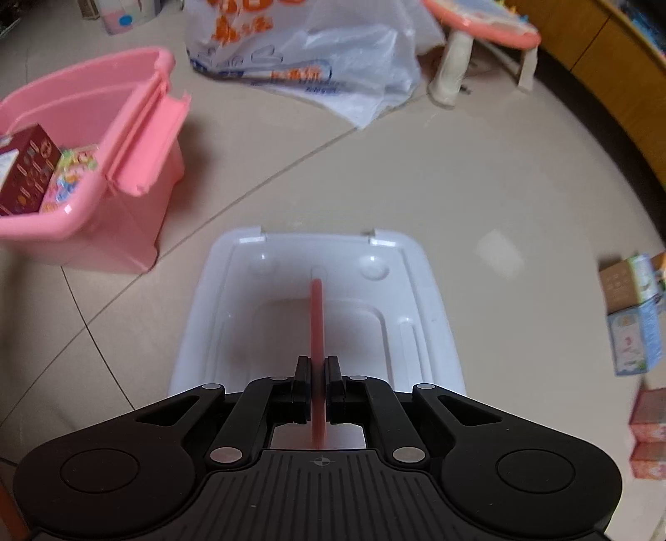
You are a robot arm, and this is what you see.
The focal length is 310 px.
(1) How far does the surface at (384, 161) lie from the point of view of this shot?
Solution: 350 millimeters
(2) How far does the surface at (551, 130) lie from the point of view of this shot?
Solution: 434 millimeters
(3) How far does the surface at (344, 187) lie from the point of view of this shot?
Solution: 333 millimeters
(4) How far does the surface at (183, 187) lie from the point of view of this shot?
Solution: 317 millimeters
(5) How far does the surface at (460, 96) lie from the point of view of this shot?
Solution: 415 millimeters
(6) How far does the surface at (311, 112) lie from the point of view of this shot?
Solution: 365 millimeters
